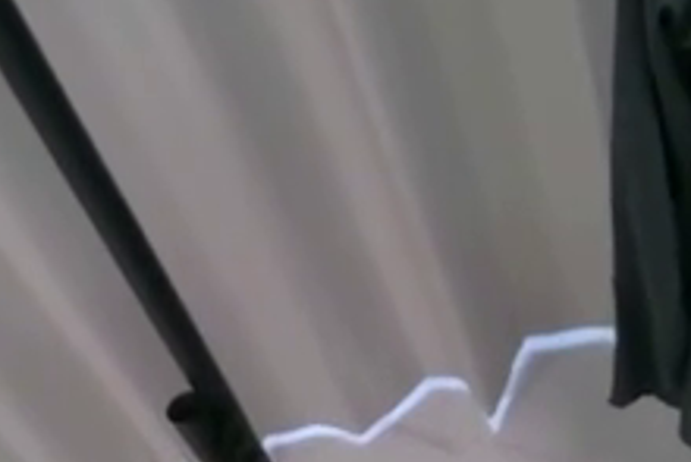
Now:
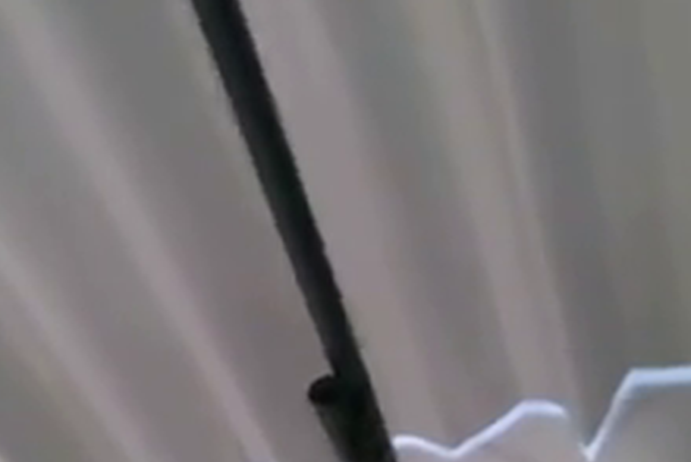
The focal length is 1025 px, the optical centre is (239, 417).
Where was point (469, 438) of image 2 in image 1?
[377, 421]
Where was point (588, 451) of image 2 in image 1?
[492, 421]
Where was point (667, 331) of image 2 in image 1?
[553, 304]
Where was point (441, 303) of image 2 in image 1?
[332, 293]
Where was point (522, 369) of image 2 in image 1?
[421, 347]
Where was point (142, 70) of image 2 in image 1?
[5, 91]
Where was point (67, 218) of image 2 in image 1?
out of view
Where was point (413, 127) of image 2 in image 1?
[283, 123]
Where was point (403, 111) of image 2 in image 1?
[272, 108]
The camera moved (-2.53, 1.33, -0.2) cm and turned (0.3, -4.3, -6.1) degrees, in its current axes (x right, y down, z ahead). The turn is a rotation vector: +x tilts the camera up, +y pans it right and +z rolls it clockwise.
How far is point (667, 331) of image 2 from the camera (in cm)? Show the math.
In image 1: (553, 304)
Lens distortion: small
With the camera's turn undone = (553, 304) rotated by (-0.3, 4.3, 6.1) degrees = (649, 346)
Shift in x = 649 - 667 = -18 px
Pixels from centre = 649 - 239 = 410 px
Depth = (focal length · move right - pixels from centre · move ahead) / shift = (1025 · (-2.53) - 410 · (-0.2)) / (-18) = (-2593.25 - (-82)) / (-18) = -2511.25 / (-18) = 139.5 cm
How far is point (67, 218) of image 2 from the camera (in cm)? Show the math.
In image 1: out of view, so can't triangulate
Estimated depth ≈ 120.2 cm
